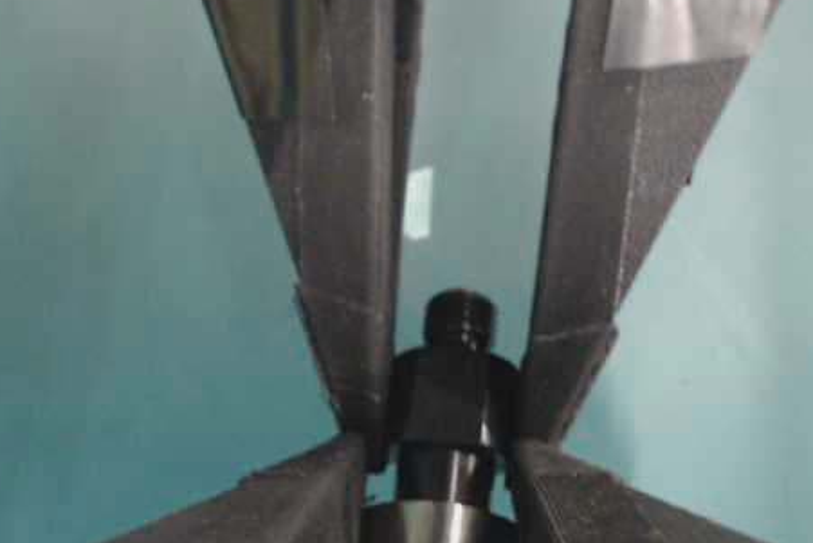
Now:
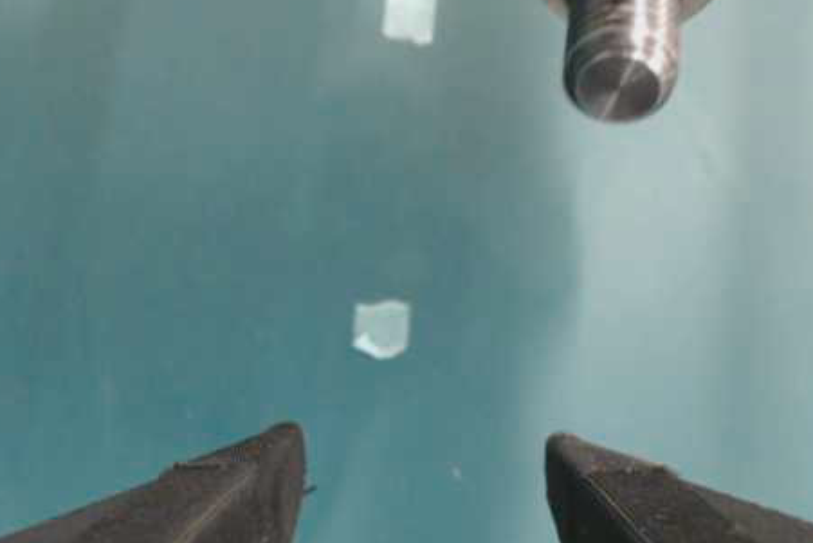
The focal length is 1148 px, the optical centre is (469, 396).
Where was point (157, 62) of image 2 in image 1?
[122, 284]
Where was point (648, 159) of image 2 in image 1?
[667, 352]
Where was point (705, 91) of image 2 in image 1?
[725, 270]
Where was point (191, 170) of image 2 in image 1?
[160, 402]
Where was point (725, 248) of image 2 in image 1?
[763, 446]
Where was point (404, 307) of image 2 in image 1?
hidden
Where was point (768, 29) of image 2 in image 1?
[788, 198]
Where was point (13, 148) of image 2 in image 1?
out of view
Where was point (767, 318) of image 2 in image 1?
out of view
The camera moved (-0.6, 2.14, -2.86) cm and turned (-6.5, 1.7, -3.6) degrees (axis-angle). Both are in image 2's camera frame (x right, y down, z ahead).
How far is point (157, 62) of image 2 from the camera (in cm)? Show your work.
In image 1: (122, 284)
Lens distortion: small
Without the rotation = (122, 284) rotated by (6.5, -1.7, 3.6) degrees = (90, 125)
Parallax in x = 90 − 157 = -67 px
Pixels from centre = 90 − 469 = -379 px
Depth = (focal length × move right − pixels from centre × move ahead) ÷ parallax = (1148 × (-0.6) − (-379) × (-2.86)) ÷ (-67) = (-688.8 − 1083.94) ÷ (-67) = -1772.74 ÷ (-67) = 26.5 cm
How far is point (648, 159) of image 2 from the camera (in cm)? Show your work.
In image 1: (667, 352)
Lens distortion: small
Without the rotation = (667, 352) rotated by (6.5, -1.7, 3.6) degrees = (640, 233)
Parallax in y = 233 − 159 = 74 px
Pixels from centre = 233 − 396 = -163 px
Depth = (focal length × move down − pixels from centre × move ahead) ÷ parallax = (1148 × 2.14 − (-163) × (-2.86)) ÷ 74 = (2456.72 − 466.18) ÷ 74 = 1990.54 ÷ 74 = 26.9 cm
